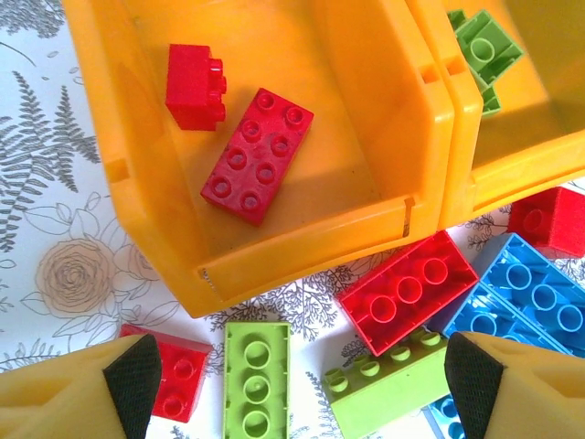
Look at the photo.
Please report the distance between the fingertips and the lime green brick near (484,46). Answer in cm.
17.3
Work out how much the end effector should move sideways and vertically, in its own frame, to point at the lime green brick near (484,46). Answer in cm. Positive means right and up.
9.2, 7.3
